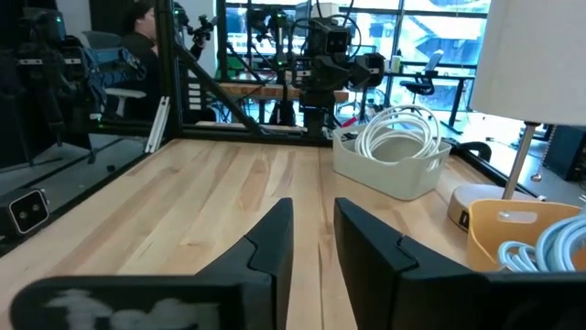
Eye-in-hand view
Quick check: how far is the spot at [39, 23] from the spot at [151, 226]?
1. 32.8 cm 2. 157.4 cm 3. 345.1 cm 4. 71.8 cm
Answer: 4.
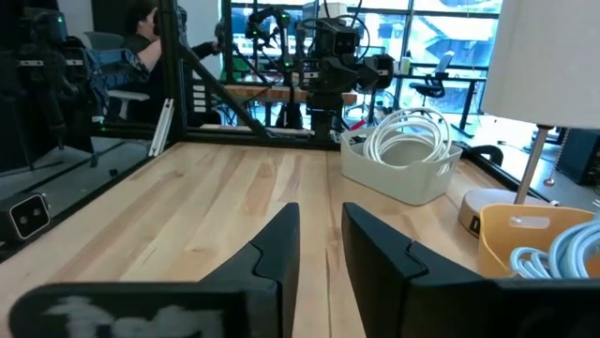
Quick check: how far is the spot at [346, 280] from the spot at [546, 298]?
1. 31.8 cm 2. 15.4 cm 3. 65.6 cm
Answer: 1.
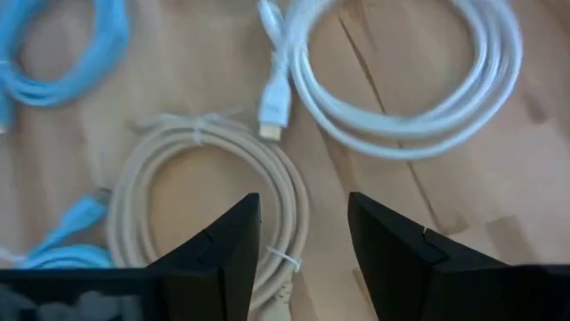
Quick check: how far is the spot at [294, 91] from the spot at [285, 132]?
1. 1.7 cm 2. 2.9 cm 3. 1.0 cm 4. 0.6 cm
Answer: 2.
